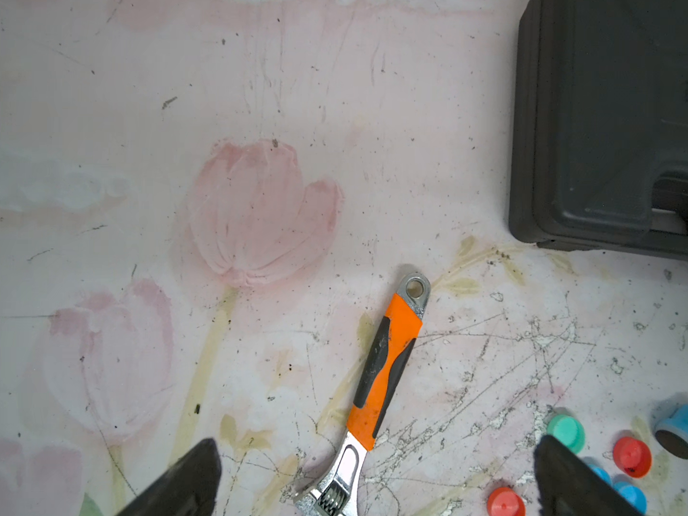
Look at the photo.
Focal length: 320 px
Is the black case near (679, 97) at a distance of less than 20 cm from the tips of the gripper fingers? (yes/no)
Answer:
no
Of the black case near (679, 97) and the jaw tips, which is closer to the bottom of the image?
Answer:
the jaw tips
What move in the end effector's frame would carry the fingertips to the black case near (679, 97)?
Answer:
right by 20.0 cm, then up by 9.0 cm, then forward by 17.7 cm
